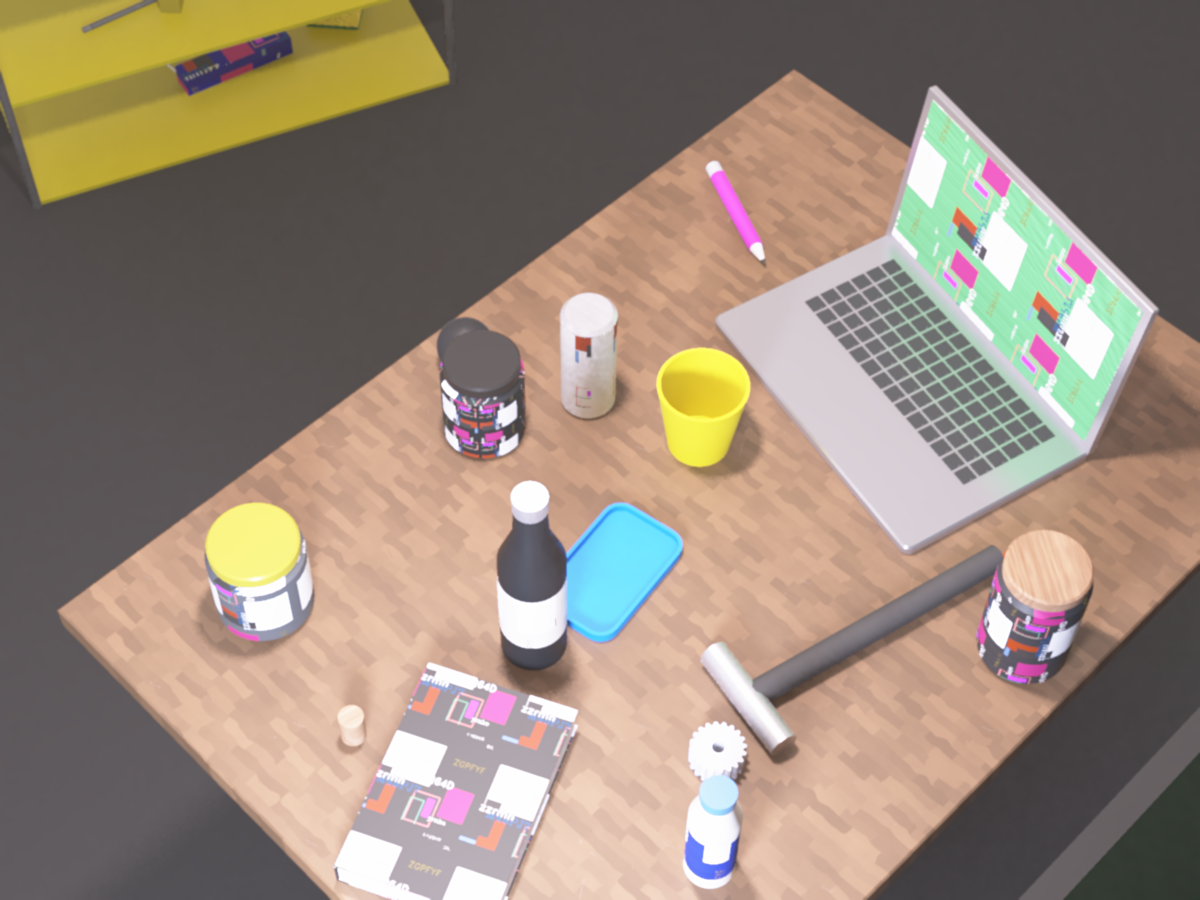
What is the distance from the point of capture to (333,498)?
1.942m

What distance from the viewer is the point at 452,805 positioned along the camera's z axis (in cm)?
172.6

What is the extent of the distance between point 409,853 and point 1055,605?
22.77 inches

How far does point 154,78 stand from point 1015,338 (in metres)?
1.739

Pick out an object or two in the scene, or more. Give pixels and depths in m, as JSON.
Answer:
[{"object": "cup", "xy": [701, 397], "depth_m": 1.981}, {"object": "bottle", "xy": [713, 833], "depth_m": 1.636}]

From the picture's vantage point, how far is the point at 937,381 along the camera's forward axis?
6.617ft

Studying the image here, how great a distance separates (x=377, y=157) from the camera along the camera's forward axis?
124.59 inches

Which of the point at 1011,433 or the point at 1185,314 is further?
the point at 1185,314

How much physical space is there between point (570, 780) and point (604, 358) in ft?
1.323

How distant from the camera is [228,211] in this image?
309.6 cm

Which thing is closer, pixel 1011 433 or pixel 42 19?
pixel 1011 433

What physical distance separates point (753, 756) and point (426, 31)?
185.6 cm

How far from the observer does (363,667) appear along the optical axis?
1.835m

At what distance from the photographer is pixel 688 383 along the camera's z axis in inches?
77.36

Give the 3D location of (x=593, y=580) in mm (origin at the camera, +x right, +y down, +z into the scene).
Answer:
(-6, 120, 1888)

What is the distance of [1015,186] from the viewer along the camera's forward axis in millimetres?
1916

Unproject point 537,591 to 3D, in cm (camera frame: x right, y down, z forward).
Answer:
(-5.3, 11.9, 172.8)
